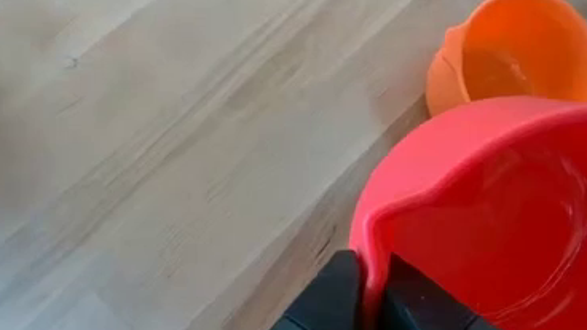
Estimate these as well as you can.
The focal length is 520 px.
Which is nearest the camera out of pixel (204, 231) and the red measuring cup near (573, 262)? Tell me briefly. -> Looks like the red measuring cup near (573, 262).
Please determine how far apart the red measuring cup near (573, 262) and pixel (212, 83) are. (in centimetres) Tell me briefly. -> roughly 19.8cm
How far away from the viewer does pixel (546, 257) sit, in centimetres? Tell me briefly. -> Approximately 13.4cm.
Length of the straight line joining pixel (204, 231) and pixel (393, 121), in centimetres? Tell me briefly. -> About 12.0cm apart.
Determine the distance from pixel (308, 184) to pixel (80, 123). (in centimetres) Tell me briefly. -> About 11.9cm, straight-line.
